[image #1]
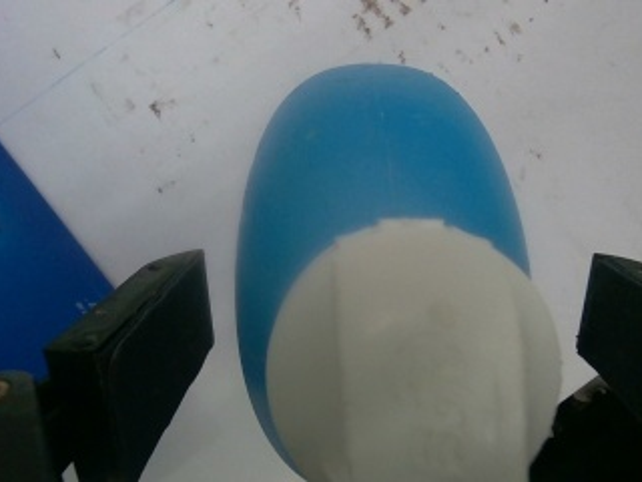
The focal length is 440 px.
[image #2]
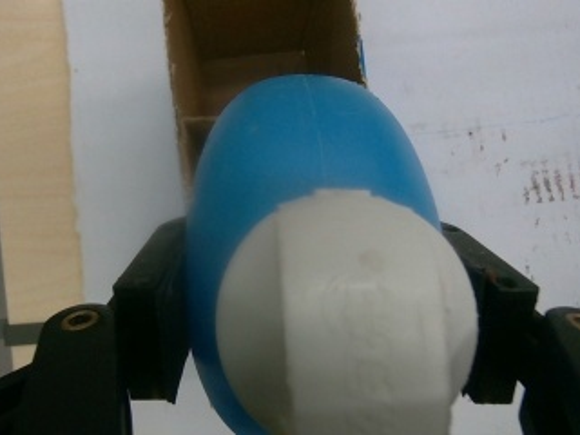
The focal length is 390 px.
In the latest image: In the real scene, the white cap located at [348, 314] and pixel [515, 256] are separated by 38.5 centimetres, point to point.
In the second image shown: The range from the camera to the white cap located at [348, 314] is 5.2 centimetres.
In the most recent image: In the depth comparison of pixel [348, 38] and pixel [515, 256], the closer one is pixel [348, 38].
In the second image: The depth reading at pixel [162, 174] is 35.8 centimetres.
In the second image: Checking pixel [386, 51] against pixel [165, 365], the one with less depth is pixel [165, 365].
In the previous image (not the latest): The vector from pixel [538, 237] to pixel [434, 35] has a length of 12.3 centimetres.
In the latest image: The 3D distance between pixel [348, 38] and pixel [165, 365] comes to 20.1 centimetres.
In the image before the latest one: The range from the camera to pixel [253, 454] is 24.1 centimetres.
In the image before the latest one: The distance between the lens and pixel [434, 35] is 22.8 centimetres.
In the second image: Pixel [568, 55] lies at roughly 38.4 centimetres from the camera.
